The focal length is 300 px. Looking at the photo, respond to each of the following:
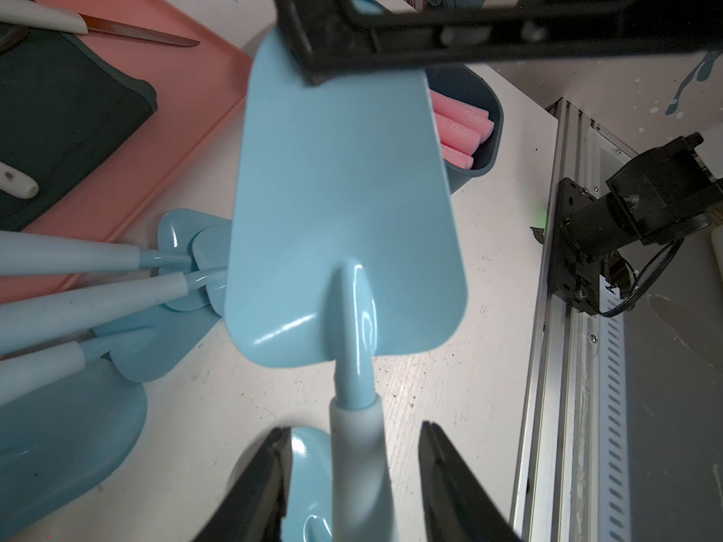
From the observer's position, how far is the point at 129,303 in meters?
0.191

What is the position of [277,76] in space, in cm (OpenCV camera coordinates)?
(-2.2, -4.8, 7.9)

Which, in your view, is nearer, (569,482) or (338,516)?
(338,516)

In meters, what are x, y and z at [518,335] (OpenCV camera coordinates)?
(0.172, 0.066, 0.337)

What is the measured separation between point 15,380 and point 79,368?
2.5 centimetres

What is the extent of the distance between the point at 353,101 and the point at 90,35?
352mm

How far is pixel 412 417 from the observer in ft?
0.857

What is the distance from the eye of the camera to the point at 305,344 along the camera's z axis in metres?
0.093

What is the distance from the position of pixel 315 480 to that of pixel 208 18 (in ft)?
1.462

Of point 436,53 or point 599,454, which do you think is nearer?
point 436,53

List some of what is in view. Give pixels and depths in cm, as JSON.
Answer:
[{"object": "grey-blue box", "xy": [495, 145], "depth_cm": 33.3}, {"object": "pink-handled shovels", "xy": [458, 127], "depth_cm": 33.8}, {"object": "held shovel", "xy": [342, 210], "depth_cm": 8.7}]

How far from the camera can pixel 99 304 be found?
0.181m

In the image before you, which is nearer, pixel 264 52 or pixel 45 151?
pixel 264 52

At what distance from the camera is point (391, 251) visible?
0.088 metres

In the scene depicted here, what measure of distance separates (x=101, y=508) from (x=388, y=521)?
0.624 ft

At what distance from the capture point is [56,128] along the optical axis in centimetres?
23.0

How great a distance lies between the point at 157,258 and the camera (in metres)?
0.215

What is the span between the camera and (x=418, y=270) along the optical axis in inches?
3.46
